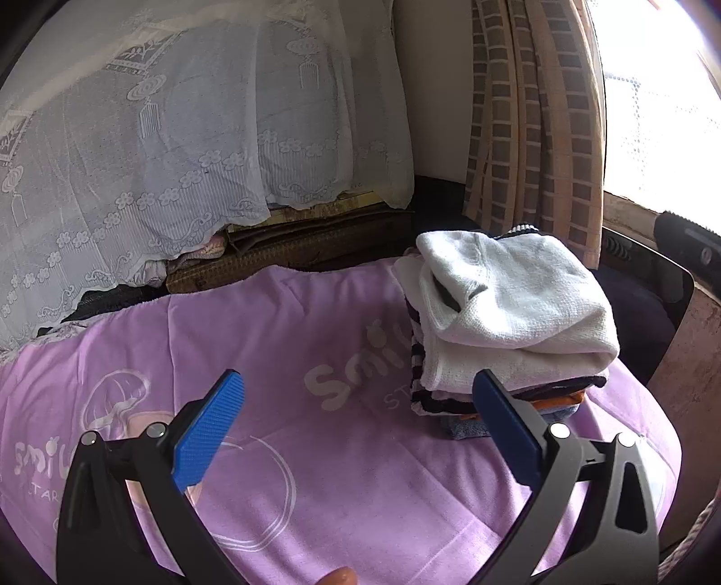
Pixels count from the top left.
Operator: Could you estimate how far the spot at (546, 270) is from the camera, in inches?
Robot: 8.7 inches from the camera.
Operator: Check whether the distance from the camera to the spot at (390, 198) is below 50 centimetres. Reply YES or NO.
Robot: NO.
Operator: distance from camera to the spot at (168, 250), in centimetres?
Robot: 53.2 centimetres.
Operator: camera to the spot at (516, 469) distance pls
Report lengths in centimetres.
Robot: The spot at (516, 469) sits about 6.4 centimetres away.
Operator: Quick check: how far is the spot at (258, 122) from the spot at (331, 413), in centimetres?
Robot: 59.4 centimetres
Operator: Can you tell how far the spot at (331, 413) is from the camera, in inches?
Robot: About 11.8 inches.
